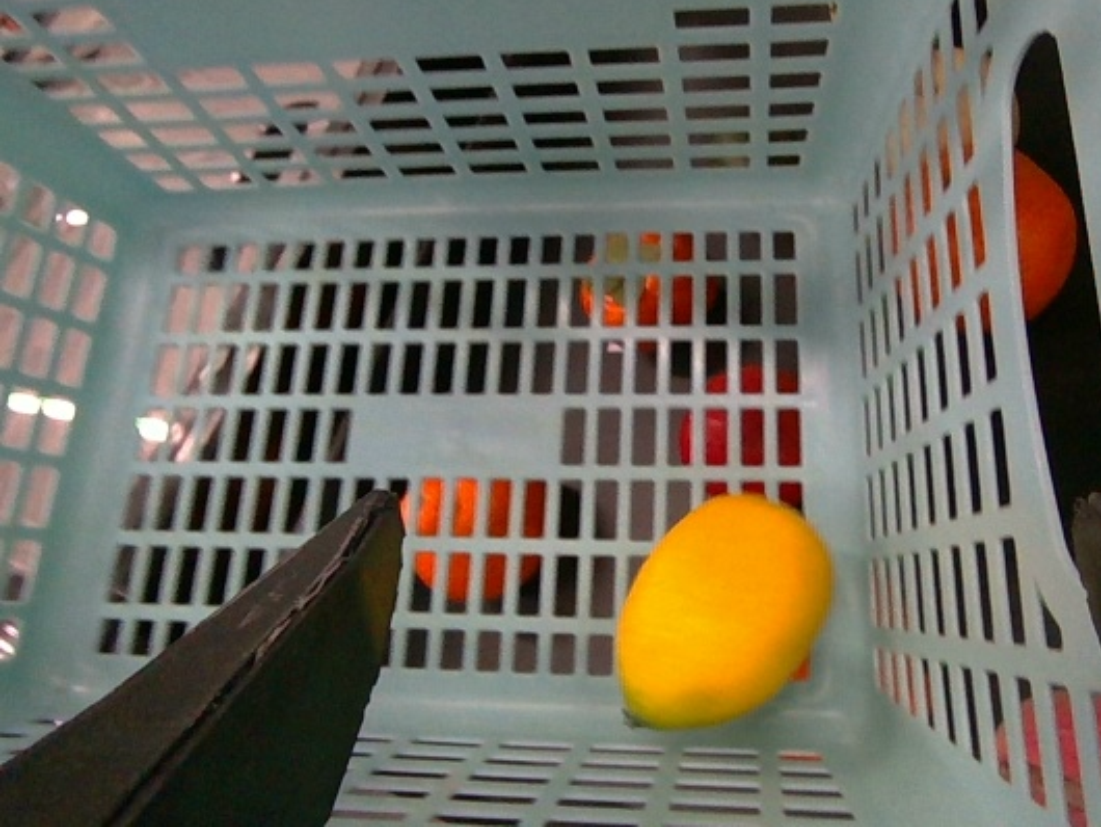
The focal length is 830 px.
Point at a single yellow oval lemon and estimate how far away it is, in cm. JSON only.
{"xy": [723, 605], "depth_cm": 26.5}
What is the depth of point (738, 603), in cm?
26.5
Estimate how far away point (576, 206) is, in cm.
36.2
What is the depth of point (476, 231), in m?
0.363
